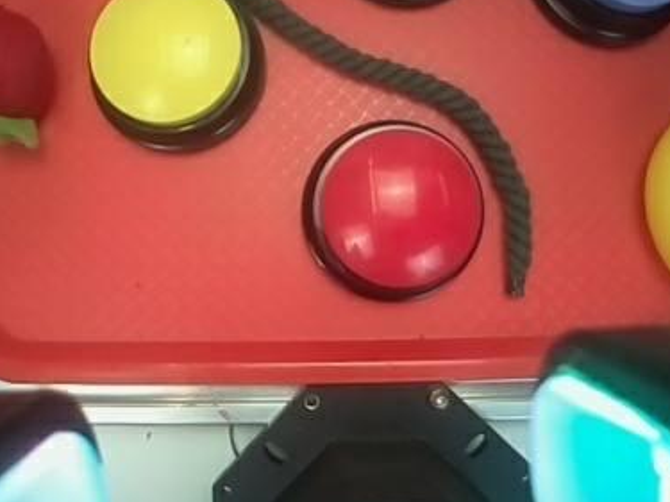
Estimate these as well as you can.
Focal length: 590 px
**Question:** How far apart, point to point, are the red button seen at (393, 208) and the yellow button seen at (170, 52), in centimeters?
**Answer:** 11.8 cm

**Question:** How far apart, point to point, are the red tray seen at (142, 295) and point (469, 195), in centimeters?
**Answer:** 15.9 cm

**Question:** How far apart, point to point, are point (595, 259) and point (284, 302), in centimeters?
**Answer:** 15.2 cm

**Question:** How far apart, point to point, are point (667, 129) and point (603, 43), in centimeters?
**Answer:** 5.3 cm

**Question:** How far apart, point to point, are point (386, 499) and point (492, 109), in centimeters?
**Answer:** 18.5 cm

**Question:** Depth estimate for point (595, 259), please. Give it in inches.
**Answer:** 11.3 in

